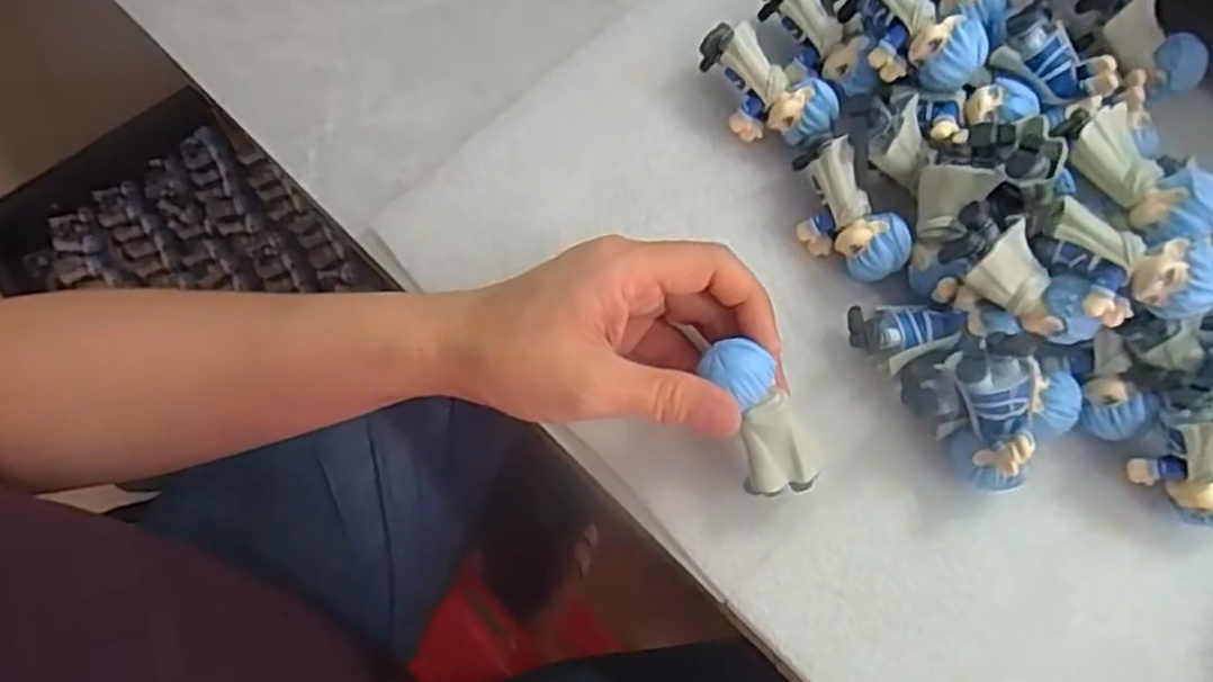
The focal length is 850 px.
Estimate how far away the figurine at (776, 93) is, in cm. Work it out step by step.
Opposite edges: (701, 43), (825, 138)
Actual span ≈ 6.6 cm
Span in pixels = sqrt((825 - 701)^2 + (138 - 43)^2) = 156 px
Distance from the camera = focal length * actual span / span in pixels = 850 * 6.6 / 156 = 36.0 cm
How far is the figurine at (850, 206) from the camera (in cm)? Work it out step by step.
Opposite edges: (799, 156), (885, 278)
Actual span ≈ 6.1 cm
Span in pixels = sqrt((885 - 799)^2 + (278 - 156)^2) = 149 px
Distance from the camera = focal length * actual span / span in pixels = 850 * 6.1 / 149 = 34.8 cm
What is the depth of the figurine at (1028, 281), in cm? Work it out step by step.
Opposite edges: (942, 245), (1101, 325)
Actual span ≈ 6.5 cm
Span in pixels = sqrt((1101 - 942)^2 + (325 - 245)^2) = 178 px
Distance from the camera = focal length * actual span / span in pixels = 850 * 6.5 / 178 = 31.0 cm
